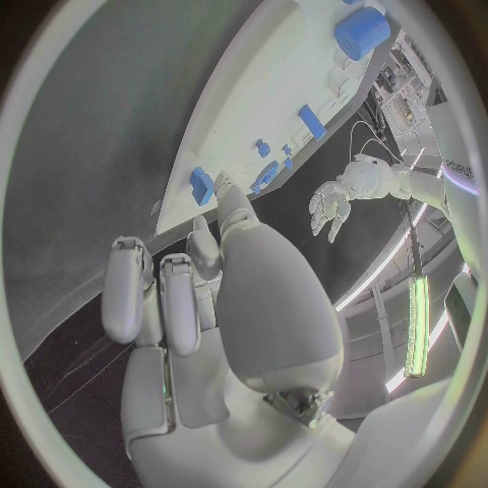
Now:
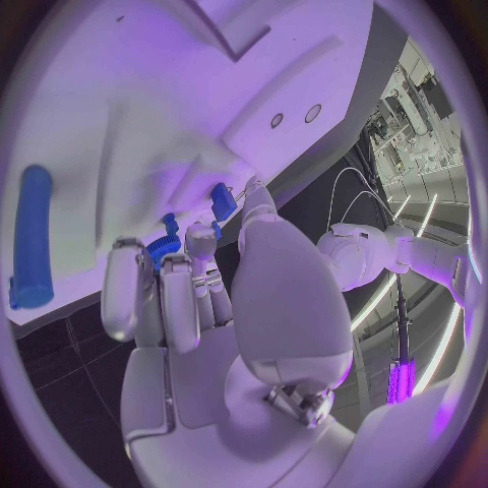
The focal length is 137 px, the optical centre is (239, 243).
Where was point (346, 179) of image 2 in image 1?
[358, 130]
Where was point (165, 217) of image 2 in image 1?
[284, 145]
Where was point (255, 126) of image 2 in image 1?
[326, 108]
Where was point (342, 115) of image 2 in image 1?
[354, 93]
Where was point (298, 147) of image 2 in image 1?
[333, 114]
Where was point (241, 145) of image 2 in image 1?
[320, 115]
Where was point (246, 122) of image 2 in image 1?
[325, 107]
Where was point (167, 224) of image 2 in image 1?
[285, 149]
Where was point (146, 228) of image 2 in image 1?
[277, 150]
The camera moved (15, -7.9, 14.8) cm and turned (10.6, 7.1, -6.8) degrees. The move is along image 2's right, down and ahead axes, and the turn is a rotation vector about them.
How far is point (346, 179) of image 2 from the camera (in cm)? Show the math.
Same point in image 1: (358, 130)
Lens distortion: too large to triangulate
Depth by eye ≈ 51.1 cm
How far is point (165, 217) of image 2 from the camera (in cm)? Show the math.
Same point in image 1: (284, 145)
Lens distortion: too large to triangulate
Depth by eye ≈ 12.7 cm
